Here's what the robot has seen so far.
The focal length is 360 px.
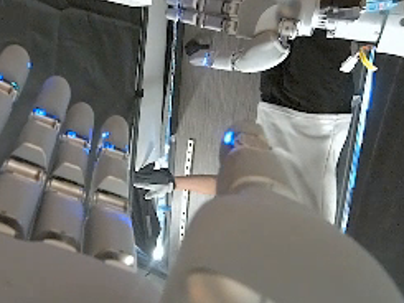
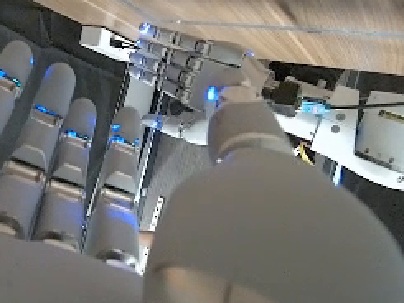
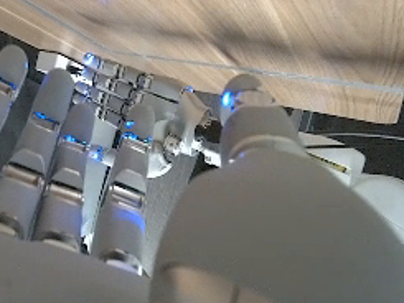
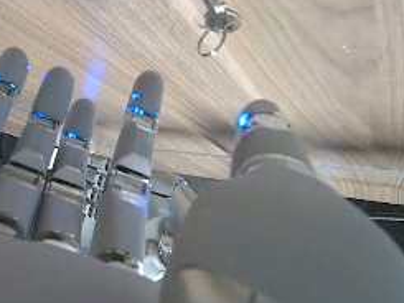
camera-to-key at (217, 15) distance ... 0.6 ft.
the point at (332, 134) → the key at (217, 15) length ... 0.7 ft.
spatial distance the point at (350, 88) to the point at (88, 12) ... 0.6 ft.
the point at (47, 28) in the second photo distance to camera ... 2.8 ft.
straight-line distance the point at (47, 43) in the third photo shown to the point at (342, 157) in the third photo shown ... 2.0 ft.
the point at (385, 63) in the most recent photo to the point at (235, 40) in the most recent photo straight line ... 0.3 ft.
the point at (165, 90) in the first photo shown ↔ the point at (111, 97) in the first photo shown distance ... 3.8 ft.
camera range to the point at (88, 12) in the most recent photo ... 0.7 ft.
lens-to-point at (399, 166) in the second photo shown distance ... 1.4 ft.
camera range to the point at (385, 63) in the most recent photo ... 0.8 ft.
